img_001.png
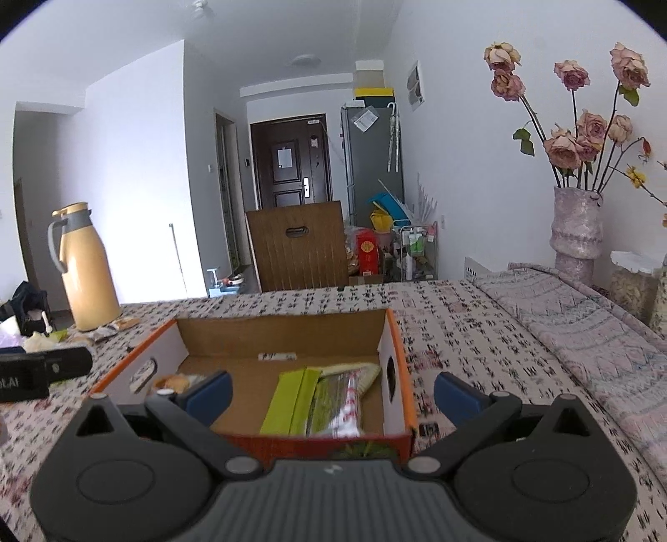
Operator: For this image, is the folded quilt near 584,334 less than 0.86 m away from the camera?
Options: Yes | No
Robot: Yes
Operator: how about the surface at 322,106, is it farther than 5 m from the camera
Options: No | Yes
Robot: No
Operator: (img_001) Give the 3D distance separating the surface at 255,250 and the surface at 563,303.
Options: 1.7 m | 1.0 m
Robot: 1.0 m
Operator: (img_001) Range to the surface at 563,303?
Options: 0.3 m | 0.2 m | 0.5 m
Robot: 0.5 m
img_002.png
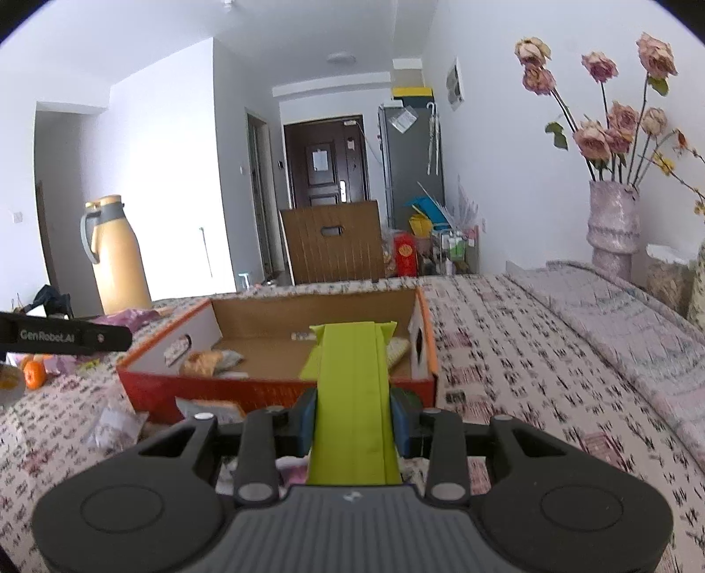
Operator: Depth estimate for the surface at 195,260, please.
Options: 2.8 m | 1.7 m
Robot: 2.8 m
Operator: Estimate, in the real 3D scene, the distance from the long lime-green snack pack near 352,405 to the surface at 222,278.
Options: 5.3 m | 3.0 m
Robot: 3.0 m
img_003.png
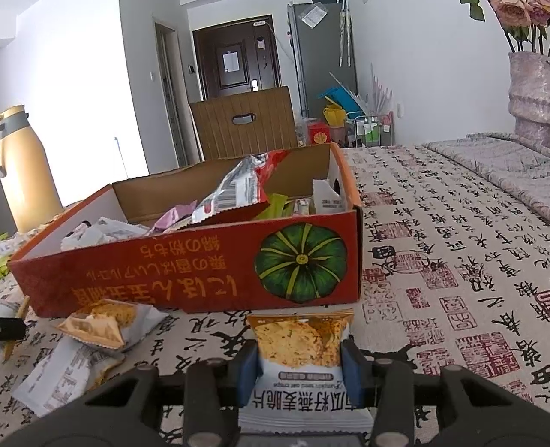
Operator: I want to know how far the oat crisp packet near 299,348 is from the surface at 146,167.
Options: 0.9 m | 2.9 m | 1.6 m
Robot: 2.9 m
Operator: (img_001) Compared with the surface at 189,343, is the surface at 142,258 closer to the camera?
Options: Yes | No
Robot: No
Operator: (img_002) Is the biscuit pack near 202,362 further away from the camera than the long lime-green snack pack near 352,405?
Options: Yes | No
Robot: Yes
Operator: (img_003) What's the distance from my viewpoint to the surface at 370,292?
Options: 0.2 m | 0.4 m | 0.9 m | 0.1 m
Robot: 0.2 m
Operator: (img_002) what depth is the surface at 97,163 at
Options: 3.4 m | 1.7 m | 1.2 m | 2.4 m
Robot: 2.4 m
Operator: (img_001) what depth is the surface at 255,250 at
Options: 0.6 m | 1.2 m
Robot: 1.2 m
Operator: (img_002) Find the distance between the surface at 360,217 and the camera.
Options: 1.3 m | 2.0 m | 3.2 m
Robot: 1.3 m
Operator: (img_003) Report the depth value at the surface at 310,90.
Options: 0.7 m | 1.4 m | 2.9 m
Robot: 2.9 m
